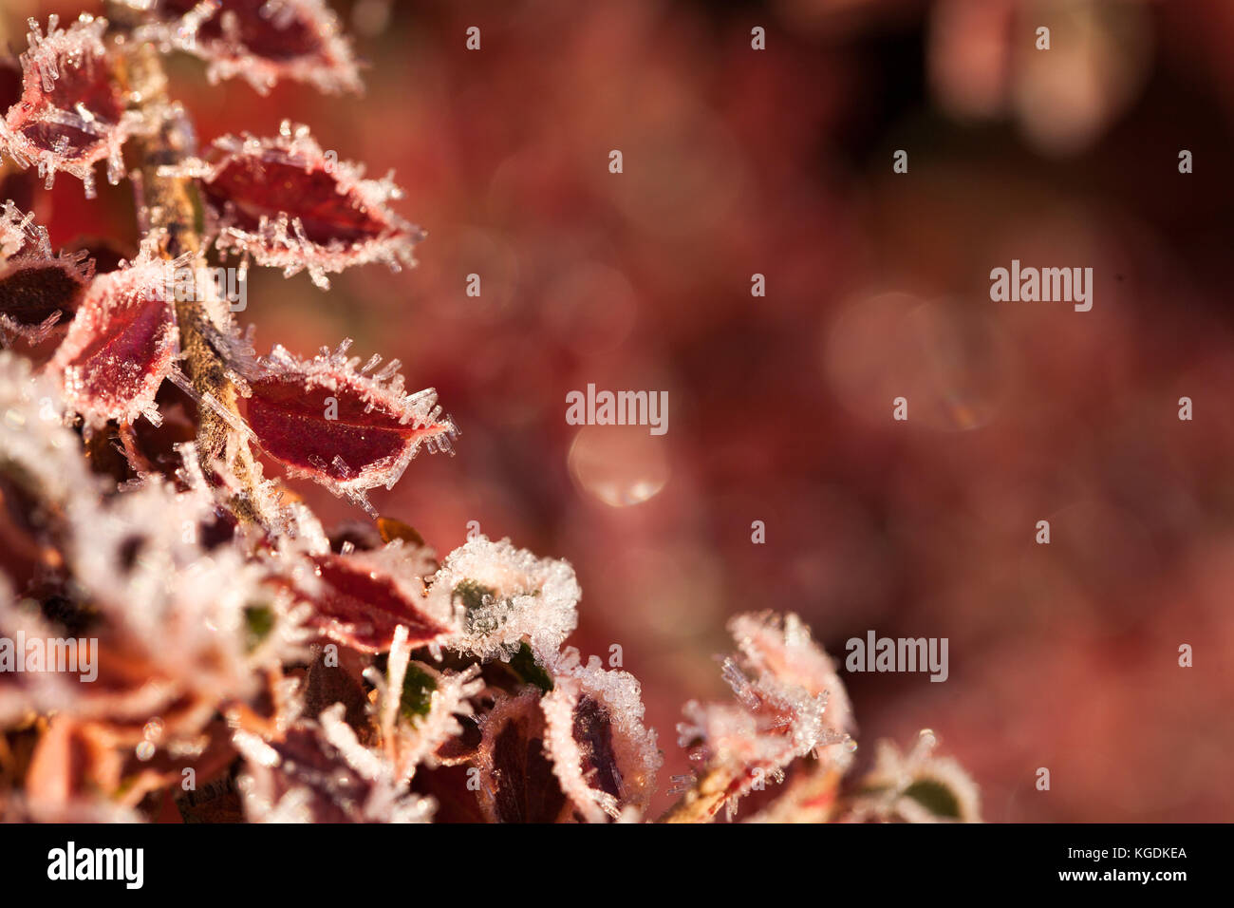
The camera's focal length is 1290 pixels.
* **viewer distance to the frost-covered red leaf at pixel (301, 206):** 91 mm
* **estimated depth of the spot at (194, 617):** 74 mm
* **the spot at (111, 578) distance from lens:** 73 mm
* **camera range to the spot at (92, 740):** 75 mm
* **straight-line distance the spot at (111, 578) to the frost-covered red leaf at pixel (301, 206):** 31 mm
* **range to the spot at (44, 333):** 85 mm
